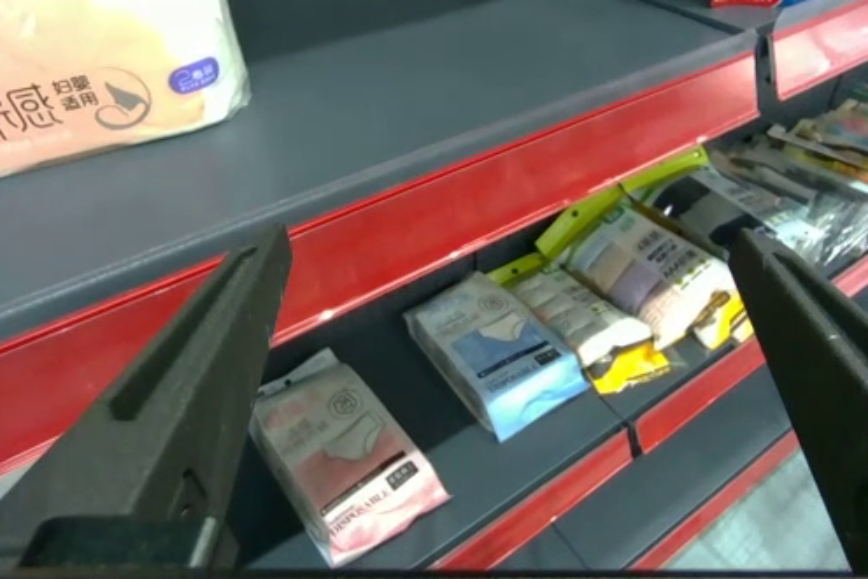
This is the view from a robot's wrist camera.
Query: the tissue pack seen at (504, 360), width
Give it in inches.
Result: Around 5.0 inches.
